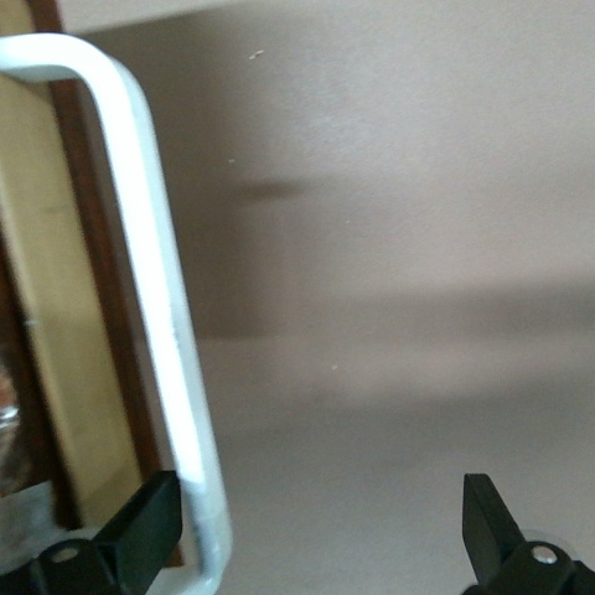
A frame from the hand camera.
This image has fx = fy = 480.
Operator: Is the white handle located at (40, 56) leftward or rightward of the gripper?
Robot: left
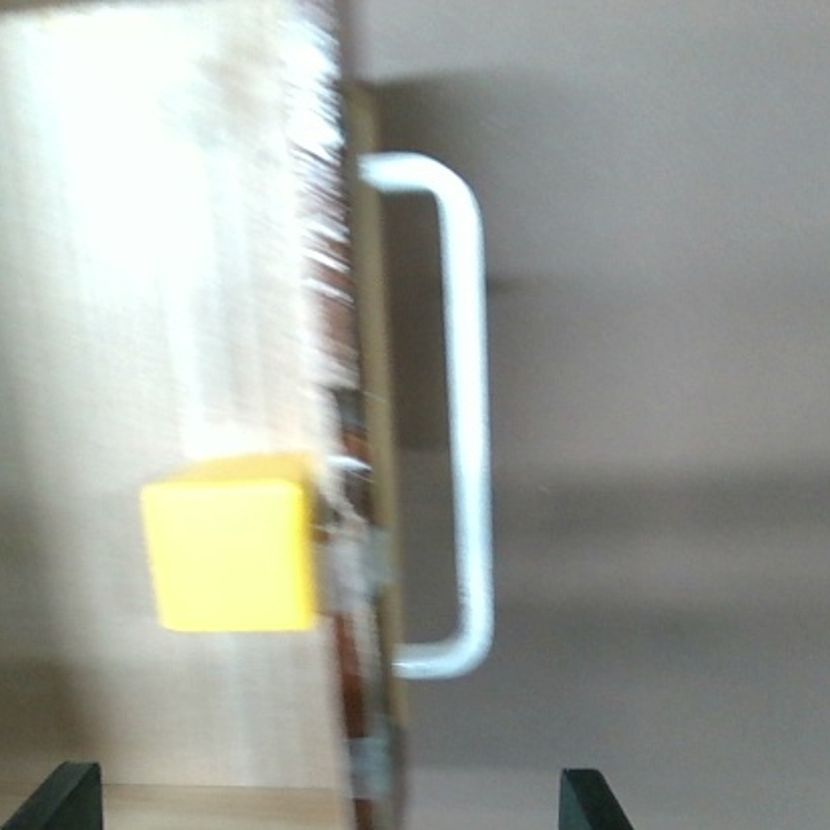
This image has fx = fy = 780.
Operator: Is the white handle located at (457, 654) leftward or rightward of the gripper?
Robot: right
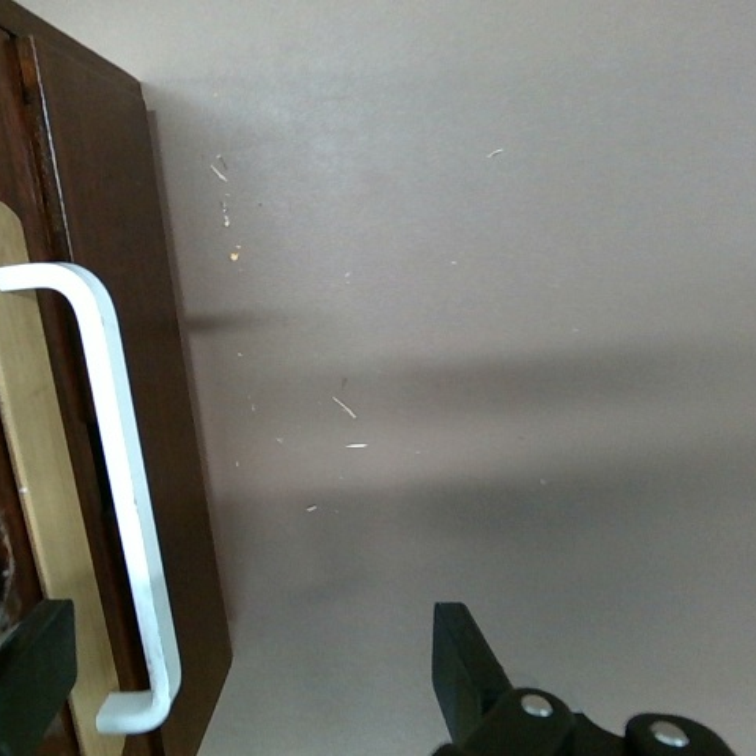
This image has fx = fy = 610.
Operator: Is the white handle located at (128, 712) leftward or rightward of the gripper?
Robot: left
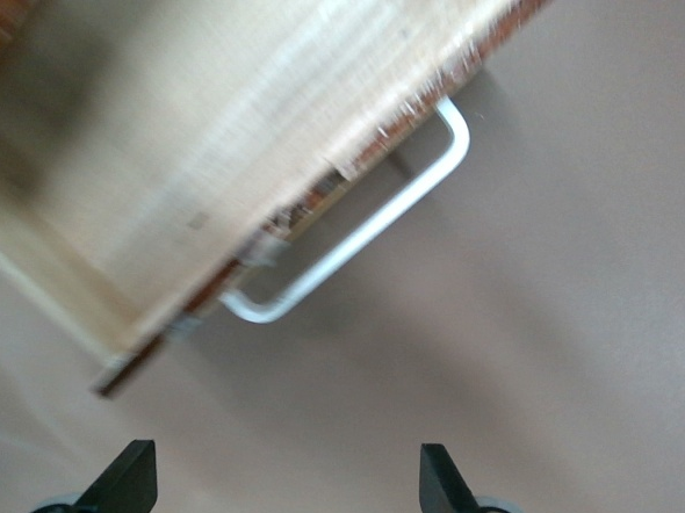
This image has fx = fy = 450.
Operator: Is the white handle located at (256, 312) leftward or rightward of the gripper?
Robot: left
